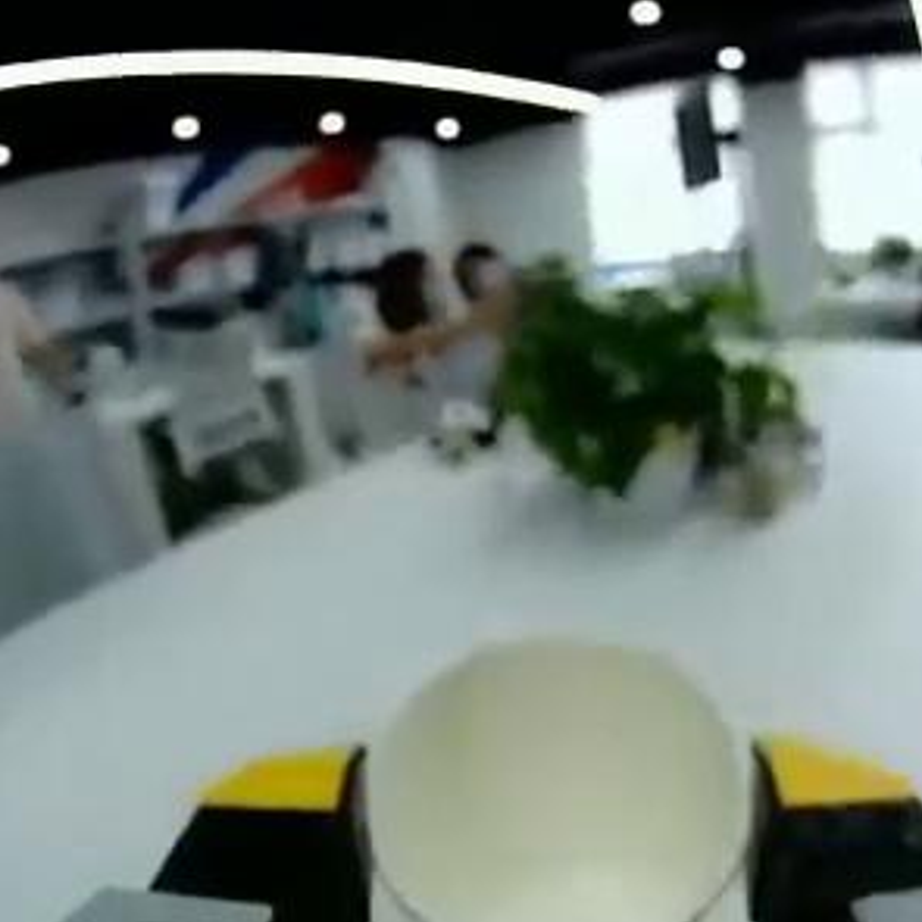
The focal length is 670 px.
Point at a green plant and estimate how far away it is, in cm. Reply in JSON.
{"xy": [614, 376], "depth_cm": 70.7}
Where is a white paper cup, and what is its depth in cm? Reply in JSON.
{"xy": [557, 789], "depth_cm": 10.2}
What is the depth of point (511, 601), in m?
0.696
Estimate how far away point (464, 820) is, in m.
0.095
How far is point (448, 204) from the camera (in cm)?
648.1
